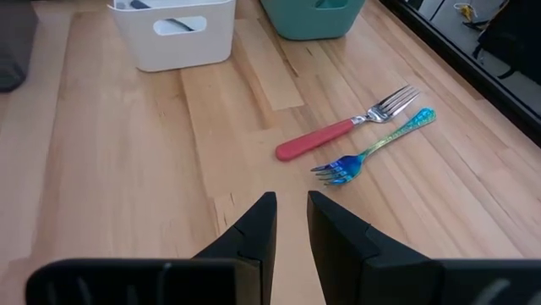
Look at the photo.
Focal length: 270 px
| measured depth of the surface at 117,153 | 27.0 centimeters |
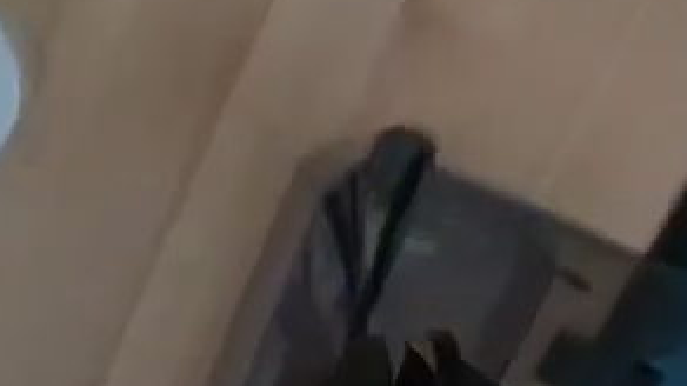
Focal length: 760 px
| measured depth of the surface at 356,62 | 30.0 centimeters |
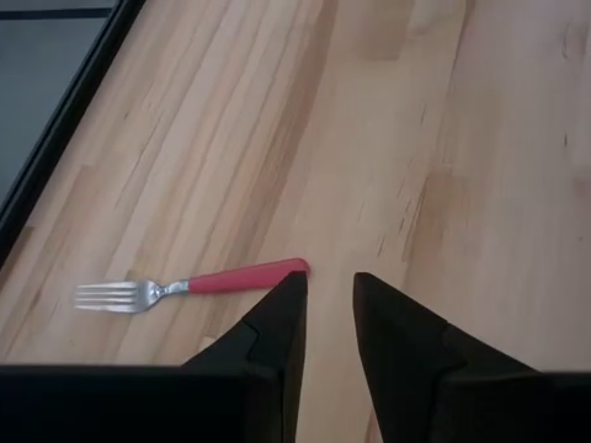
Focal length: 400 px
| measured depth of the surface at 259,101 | 38.1 centimeters |
